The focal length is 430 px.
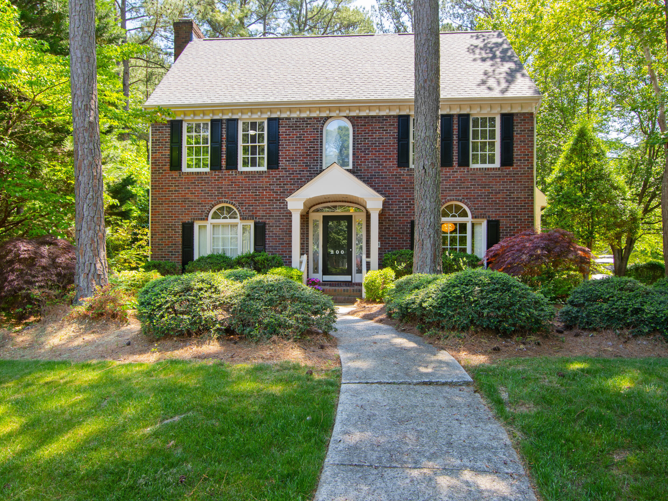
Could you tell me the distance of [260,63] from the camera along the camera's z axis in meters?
14.4

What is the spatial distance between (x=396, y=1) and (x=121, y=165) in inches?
775

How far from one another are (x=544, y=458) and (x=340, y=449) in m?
1.31

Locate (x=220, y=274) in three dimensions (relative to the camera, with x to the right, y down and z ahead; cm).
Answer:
(-172, 37, 658)

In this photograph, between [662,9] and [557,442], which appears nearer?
[557,442]

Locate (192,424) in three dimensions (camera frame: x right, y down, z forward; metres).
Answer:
(-1.05, 1.29, 3.22)

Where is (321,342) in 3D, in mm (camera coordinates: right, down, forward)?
(-164, 1210, 5667)

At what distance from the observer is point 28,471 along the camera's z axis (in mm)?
2674

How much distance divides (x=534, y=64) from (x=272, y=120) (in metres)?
10.3

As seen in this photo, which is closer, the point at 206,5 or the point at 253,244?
the point at 253,244

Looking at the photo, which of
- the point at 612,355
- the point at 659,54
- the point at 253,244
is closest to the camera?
the point at 612,355

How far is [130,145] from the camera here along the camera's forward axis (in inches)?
770

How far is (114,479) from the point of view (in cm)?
256

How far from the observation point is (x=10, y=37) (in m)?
7.97

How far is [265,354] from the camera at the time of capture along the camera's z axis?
16.9ft

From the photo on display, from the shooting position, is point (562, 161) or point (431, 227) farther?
point (562, 161)

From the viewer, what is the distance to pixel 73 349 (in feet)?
19.4

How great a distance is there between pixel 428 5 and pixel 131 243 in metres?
10.7

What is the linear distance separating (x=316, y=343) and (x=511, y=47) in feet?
41.9

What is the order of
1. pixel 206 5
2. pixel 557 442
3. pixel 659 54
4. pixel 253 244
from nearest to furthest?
pixel 557 442 → pixel 253 244 → pixel 659 54 → pixel 206 5

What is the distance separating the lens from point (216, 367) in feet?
15.2

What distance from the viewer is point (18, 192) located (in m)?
9.17

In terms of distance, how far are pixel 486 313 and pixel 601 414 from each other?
7.54 feet
